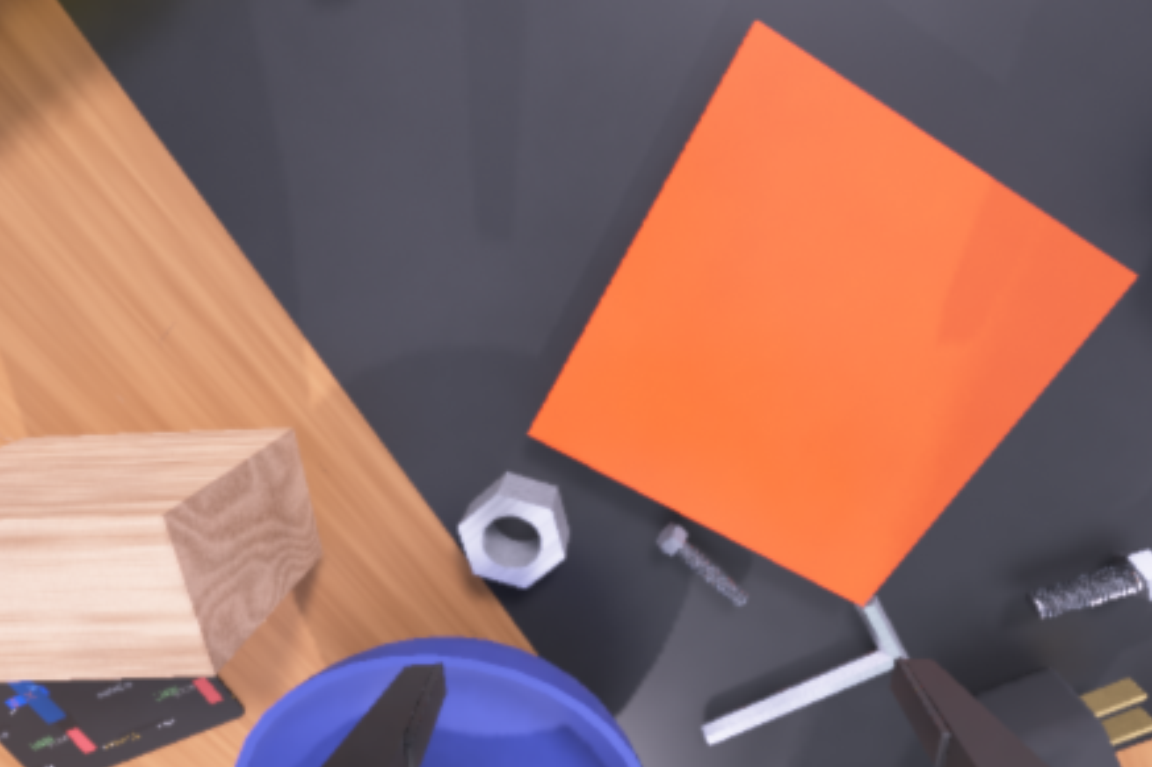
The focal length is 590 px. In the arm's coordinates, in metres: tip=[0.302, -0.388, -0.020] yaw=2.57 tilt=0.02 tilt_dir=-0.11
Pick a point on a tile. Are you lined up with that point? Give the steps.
Tile: pixel (821, 325)
Going straight down, the gripper lands at: (660, 561)
Offset right in the picture: about 0.038 m
Offset up in the picture: about 0.073 m
Picture right, in the arm's axes = (cos(yaw), sin(yaw)) = (cos(2.57), sin(2.57)) = (-0.841, 0.541)
Picture up, in the arm's axes = (-sin(yaw), cos(yaw)) = (-0.541, -0.841)
Move = offset right * picture right + offset up * picture up = 0.038 * (-0.841, 0.541) + 0.073 * (-0.541, -0.841) = (-0.071, -0.041) m
New position = tip + move = (0.302, -0.388) + (-0.071, -0.041) = (0.231, -0.429) m
Length of the move = sqrt((-0.071)^2 + (-0.041)^2) = 0.082 m
Lined up (within 0.02 m)? 0.082 >= 0.02, so no
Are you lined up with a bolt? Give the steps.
Bolt: pixel (699, 562)
Going straight down, the gripper lands at: (660, 561)
Offset right in the picture: about 0.011 m
Offset up in the picture: about 0.003 m
Picture right, in the arm's axes = (cos(yaw), sin(yaw)) = (cos(2.57), sin(2.57)) = (-0.841, 0.541)
Picture up, in the arm's axes = (-sin(yaw), cos(yaw)) = (-0.541, -0.841)
Move = offset right * picture right + offset up * picture up = 0.011 * (-0.841, 0.541) + 0.003 * (-0.541, -0.841) = (-0.011, 0.003) m
New position = tip + move = (0.302, -0.388) + (-0.011, 0.003) = (0.291, -0.385) m
Length of the move = sqrt((-0.011)^2 + 0.003^2) = 0.011 m
Lined up (within 0.02 m)? 0.011 < 0.02, so yes
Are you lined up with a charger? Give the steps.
Charger: pixel (1071, 726)
Going straight down, the gripper lands at: (660, 561)
Offset right in the picture: about 0.115 m
Offset up in the picture: about -0.039 m
Picture right, in the arm's axes = (cos(yaw), sin(yaw)) = (cos(2.57), sin(2.57)) = (-0.841, 0.541)
Picture up, in the arm's axes = (-sin(yaw), cos(yaw)) = (-0.541, -0.841)
Move = offset right * picture right + offset up * picture up = 0.115 * (-0.841, 0.541) + (-0.039) * (-0.541, -0.841) = (-0.076, 0.095) m
New position = tip + move = (0.302, -0.388) + (-0.076, 0.095) = (0.226, -0.293) m
Length of the move = sqrt((-0.076)^2 + 0.095^2) = 0.122 m
Lined up (within 0.02 m)? 0.122 >= 0.02, so no
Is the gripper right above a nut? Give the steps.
Nut: pixel (504, 549)
Going straight down, the gripper lands at: (660, 561)
Offset right in the picture: about -0.045 m
Offset up in the picture: about 0.008 m
Picture right, in the arm's axes = (cos(yaw), sin(yaw)) = (cos(2.57), sin(2.57)) = (-0.841, 0.541)
Picture up, in the arm's axes = (-sin(yaw), cos(yaw)) = (-0.541, -0.841)
Move = offset right * picture right + offset up * picture up = -0.045 * (-0.841, 0.541) + 0.008 * (-0.541, -0.841) = (0.034, -0.031) m
New position = tip + move = (0.302, -0.388) + (0.034, -0.031) = (0.336, -0.419) m
Length of the move = sqrt(0.034^2 + (-0.031)^2) = 0.046 m
Lined up (within 0.02 m)? 0.046 >= 0.02, so no
